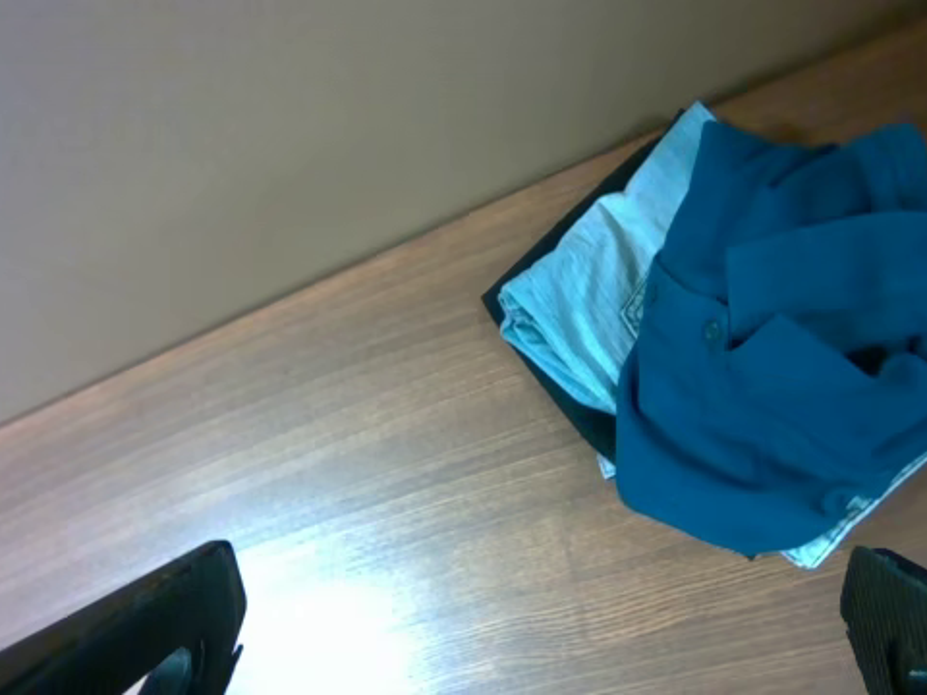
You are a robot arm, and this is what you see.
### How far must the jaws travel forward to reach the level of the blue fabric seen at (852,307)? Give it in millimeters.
Ignoring sideways offset, the blue fabric seen at (852,307) is ahead of the fingertips along the approach axis by 232 mm.

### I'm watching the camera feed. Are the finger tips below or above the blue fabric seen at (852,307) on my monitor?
The finger tips appear below the blue fabric seen at (852,307) in the 2D image.

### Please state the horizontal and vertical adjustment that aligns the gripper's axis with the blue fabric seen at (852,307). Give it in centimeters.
To center the blue fabric seen at (852,307) on the tool axis, the gripper moves 15.2 cm right and 4.5 cm down.

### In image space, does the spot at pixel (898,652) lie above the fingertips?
No.

